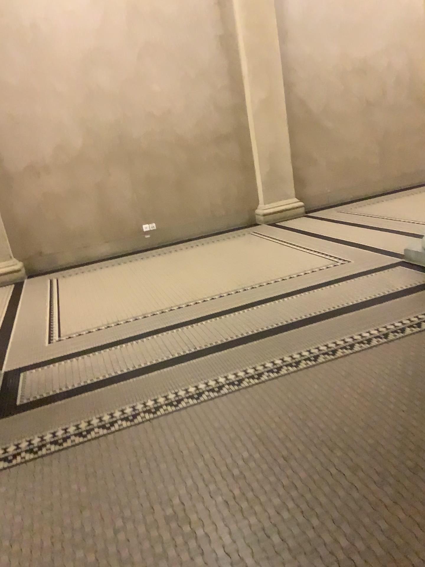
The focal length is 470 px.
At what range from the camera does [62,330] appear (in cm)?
411

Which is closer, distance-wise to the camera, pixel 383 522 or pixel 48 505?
pixel 383 522

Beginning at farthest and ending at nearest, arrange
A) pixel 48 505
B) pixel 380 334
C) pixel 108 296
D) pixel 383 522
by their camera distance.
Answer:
1. pixel 108 296
2. pixel 380 334
3. pixel 48 505
4. pixel 383 522

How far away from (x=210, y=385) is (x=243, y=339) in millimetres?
690

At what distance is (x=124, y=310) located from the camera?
14.2 feet

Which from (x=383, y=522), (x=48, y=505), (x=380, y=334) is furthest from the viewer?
(x=380, y=334)

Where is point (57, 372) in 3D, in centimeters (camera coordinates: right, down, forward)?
(-107, 66, 327)

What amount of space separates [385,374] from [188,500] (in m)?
1.30

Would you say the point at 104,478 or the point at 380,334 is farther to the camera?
the point at 380,334

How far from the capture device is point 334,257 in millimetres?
4758

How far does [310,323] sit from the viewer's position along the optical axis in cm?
340

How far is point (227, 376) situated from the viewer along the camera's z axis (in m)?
2.79

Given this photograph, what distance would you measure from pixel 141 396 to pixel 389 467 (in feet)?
4.67

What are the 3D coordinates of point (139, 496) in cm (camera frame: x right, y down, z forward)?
(-30, 92, 197)

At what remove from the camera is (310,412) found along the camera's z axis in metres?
2.34

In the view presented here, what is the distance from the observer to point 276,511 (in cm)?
177

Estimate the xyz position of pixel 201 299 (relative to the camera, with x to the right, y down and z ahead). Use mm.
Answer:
(-93, 200, 4336)

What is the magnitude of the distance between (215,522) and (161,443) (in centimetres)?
61

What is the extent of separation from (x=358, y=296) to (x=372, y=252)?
1.12 m

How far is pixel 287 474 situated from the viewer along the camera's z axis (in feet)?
6.42

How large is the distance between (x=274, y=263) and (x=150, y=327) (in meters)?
1.68

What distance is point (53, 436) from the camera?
99.3 inches
